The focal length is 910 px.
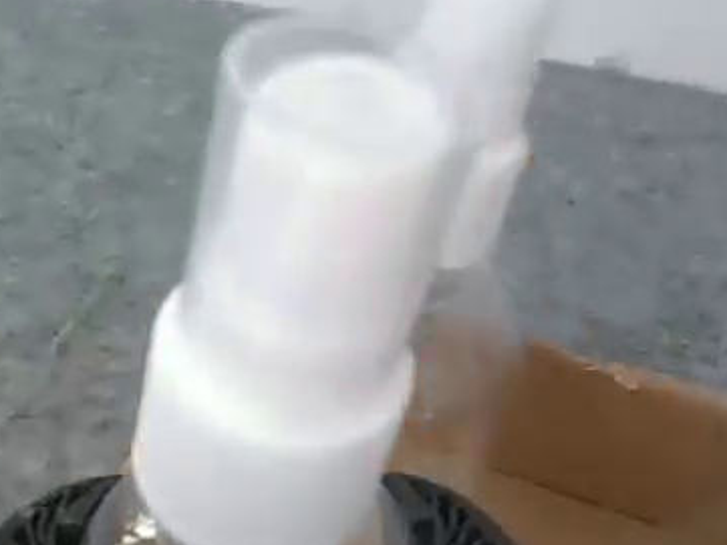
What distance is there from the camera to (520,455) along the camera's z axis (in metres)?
0.29

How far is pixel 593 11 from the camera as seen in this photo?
0.44m

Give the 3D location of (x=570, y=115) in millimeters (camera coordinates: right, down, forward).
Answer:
(94, -71, 425)

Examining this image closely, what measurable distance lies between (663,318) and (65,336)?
8.59 inches

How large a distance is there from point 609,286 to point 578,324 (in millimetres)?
25

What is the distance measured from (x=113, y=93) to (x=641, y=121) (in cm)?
23.7

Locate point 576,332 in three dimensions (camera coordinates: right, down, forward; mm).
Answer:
(78, 22, 341)

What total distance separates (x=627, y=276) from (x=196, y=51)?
0.21 m

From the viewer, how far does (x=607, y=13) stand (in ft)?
1.45

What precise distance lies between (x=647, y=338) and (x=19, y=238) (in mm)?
237

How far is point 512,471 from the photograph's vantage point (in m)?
0.29

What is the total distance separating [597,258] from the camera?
14.46 inches

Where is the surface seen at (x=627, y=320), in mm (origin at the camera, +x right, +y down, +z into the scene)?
(98, 18, 346)

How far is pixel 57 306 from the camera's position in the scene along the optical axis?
31.2 centimetres

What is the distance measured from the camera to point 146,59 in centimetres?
41.2

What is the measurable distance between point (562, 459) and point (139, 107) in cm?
23.2

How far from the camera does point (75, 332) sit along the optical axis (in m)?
0.30

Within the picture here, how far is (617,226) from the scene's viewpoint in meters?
0.38
